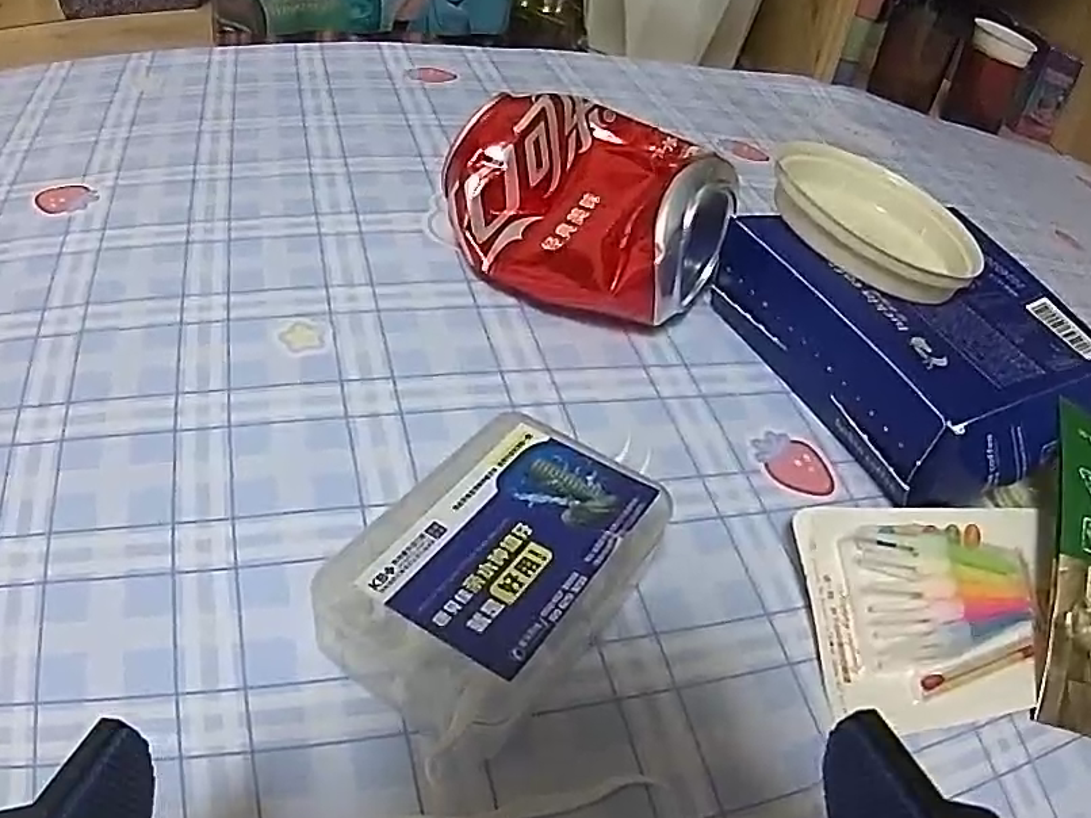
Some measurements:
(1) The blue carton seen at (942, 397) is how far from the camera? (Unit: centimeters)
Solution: Around 22.6 cm.
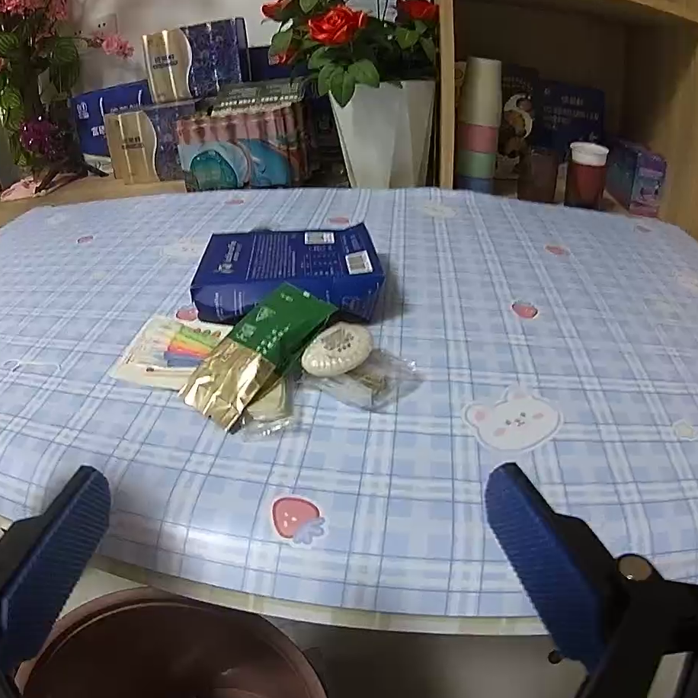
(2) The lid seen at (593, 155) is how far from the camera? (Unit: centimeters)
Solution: Around 58.7 cm.
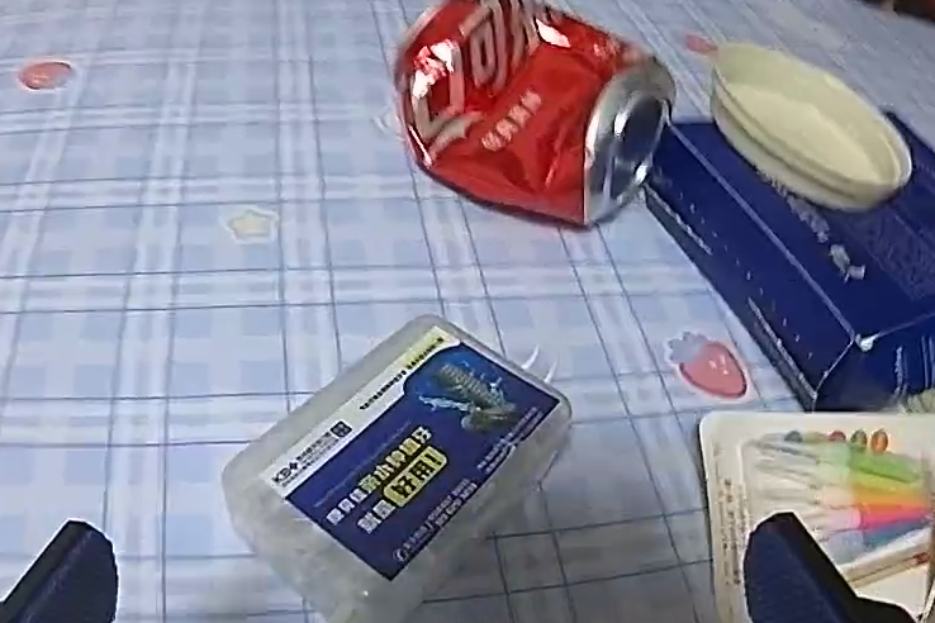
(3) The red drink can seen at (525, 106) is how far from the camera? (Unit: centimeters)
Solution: Around 28.0 cm.
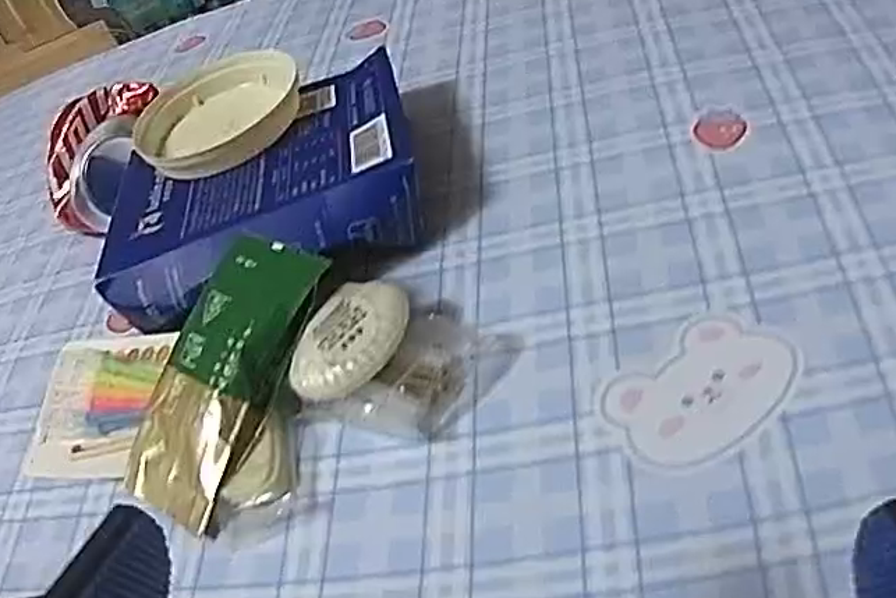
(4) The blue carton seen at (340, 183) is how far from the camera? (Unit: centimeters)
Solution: Around 34.5 cm.
